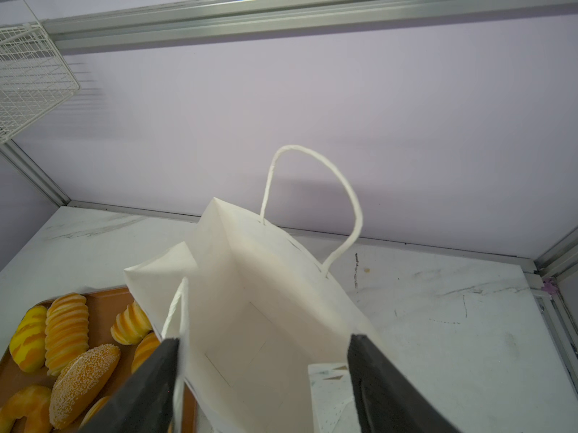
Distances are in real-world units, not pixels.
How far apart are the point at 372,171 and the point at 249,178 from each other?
0.225 metres

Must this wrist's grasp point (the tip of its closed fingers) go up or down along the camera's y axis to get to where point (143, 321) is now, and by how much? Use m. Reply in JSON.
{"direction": "down", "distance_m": 0.125}

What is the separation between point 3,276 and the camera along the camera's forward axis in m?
0.517

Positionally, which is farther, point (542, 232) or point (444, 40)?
point (542, 232)

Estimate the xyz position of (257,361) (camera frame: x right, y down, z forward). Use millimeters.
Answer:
(-55, 218, 395)

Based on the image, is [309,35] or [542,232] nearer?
[309,35]

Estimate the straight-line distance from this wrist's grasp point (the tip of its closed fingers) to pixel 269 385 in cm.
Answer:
34.1

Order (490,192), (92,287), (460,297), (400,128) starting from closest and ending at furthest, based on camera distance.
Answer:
(400,128), (490,192), (460,297), (92,287)

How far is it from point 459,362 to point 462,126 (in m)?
0.318

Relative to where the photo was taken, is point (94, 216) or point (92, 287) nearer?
point (92, 287)

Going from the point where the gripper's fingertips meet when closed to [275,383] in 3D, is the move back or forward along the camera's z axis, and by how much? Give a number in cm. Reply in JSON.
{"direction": "forward", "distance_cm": 28.3}

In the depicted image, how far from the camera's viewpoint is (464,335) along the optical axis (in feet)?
1.373

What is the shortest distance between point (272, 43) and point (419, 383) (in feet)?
1.593

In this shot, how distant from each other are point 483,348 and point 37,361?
0.733 metres

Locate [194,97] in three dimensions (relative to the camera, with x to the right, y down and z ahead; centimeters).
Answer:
(-15.5, -18.1, 37.2)

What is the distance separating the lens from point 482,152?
37.0 centimetres

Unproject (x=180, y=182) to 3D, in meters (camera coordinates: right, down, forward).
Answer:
(-0.252, -0.074, 0.530)

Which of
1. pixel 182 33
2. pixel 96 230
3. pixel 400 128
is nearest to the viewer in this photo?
pixel 182 33

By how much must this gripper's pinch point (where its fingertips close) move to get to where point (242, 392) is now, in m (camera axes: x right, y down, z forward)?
(-0.061, 0.202, 0.275)

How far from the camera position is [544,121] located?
329mm

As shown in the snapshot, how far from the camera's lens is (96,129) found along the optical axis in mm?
459

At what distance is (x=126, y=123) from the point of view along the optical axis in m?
0.434

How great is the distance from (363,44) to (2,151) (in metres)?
0.846

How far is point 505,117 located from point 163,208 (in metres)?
0.676

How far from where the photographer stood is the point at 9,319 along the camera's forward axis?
17.88 inches

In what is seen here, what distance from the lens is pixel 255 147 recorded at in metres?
0.424

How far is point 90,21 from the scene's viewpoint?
281mm
